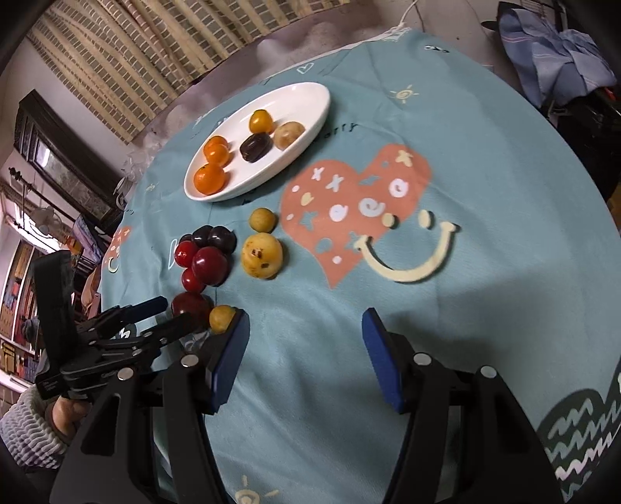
Which direction, right or left, gets the pale round fruit at pixel <262, 251> over to the blue cloth at pixel <495, 298>? -> Right
quick one: in the image, would the pale round fruit at pixel <262, 251> go down or up to get to the white oval plate at pixel <305, 102>? -> Up
Looking at the gripper camera image, is the pale round fruit at pixel <262, 251> wider than 0.07 meters? True or false? -> False
From the camera's view, does the blue cloth at pixel <495, 298> sit to the right or to the left of the white oval plate at pixel <305, 102>? -> Right
Which way, closer to the camera or farther from it, must the pale round fruit at pixel <262, 251> be carried to arrive at the white oval plate at pixel <305, 102>? -> Farther
Which direction in the image, down or up, should the blue cloth at pixel <495, 298> be moved toward the white oval plate at pixel <305, 102>? -> Up
Relative to the camera, is the blue cloth at pixel <495, 298> closer or farther than the white oval plate at pixel <305, 102>? -> Closer
